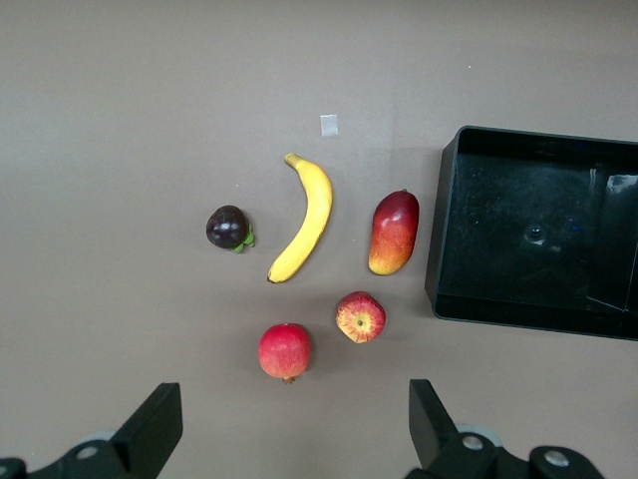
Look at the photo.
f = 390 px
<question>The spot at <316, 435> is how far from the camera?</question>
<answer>61.7 cm</answer>
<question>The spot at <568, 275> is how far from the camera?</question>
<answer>56.9 cm</answer>
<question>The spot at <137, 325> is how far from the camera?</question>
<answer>61.3 cm</answer>
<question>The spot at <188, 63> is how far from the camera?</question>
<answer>56.3 cm</answer>
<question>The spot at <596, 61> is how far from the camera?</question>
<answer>53.5 cm</answer>
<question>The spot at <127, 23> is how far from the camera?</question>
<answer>56.1 cm</answer>
